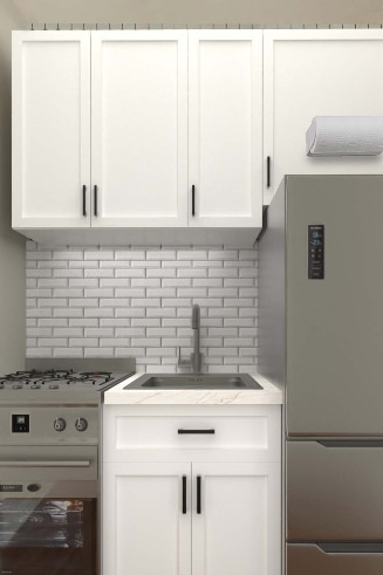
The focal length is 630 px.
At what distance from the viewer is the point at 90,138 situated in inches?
108

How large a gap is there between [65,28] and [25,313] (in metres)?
1.49

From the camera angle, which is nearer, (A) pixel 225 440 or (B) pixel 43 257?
(A) pixel 225 440

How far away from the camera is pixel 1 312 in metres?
2.88

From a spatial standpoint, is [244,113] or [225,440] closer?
[225,440]

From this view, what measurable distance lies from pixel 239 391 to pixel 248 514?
432 millimetres

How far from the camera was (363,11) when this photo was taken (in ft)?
10.7

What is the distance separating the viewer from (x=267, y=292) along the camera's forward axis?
2.67 meters

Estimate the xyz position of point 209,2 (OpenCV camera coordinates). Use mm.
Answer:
(86, -1379, 3160)

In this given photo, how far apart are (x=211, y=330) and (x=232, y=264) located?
36 cm

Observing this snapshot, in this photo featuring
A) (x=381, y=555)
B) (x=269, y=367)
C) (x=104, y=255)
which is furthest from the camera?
(x=104, y=255)

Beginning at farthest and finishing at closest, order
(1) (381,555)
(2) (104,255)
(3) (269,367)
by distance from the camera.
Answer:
(2) (104,255) > (3) (269,367) > (1) (381,555)

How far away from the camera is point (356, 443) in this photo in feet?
6.66

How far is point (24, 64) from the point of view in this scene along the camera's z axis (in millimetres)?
2768

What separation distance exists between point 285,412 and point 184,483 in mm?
437

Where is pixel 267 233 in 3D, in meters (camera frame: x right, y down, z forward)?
(0.32, -0.23, 2.69)

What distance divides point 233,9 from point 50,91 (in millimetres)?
1079

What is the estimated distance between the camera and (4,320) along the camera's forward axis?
2.91 meters

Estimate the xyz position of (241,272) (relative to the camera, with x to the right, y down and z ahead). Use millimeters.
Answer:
(258, -76, 3220)

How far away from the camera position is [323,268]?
2.06 m

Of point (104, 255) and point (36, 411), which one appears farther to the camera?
point (104, 255)

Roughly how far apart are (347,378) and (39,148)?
1.63 metres

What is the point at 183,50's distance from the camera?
9.03 feet
